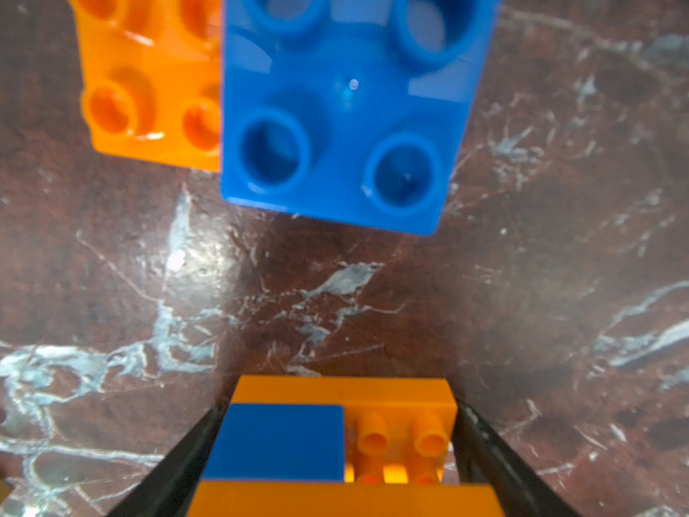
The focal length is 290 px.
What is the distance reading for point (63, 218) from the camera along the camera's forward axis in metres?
0.071

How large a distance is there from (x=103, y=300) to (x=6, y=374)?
45mm

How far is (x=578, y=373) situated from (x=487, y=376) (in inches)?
1.11

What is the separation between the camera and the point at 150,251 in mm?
75

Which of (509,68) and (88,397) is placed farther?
(88,397)

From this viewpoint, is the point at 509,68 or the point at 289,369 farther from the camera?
the point at 289,369

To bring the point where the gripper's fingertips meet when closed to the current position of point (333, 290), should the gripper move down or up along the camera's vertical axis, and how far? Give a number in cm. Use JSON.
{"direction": "up", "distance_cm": 4.1}

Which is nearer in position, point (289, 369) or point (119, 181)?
point (119, 181)

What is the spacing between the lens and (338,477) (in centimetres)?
6.4

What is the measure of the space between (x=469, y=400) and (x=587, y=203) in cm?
6.3

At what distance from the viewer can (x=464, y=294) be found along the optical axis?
0.081m

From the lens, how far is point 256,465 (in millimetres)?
65

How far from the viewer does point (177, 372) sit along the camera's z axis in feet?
0.293

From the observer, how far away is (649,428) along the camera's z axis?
101 millimetres

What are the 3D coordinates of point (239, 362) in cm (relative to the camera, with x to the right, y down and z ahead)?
(-3.2, 2.9, 8.8)

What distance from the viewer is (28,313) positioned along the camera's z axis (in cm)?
8.0

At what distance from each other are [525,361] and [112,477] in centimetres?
15.0

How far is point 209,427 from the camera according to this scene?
8.3 centimetres

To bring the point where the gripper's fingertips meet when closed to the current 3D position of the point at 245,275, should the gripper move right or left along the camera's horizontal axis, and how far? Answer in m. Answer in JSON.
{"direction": "left", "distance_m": 0.025}

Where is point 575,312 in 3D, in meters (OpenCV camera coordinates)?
(0.065, 0.014, 0.084)

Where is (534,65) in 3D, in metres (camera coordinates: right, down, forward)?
(0.040, -0.038, 0.061)

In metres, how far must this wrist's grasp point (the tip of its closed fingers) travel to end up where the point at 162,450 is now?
0.065

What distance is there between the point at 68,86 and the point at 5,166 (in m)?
0.025

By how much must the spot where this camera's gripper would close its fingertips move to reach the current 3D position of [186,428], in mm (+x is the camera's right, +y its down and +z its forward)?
(-52, 5, 2)

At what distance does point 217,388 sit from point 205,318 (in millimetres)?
24
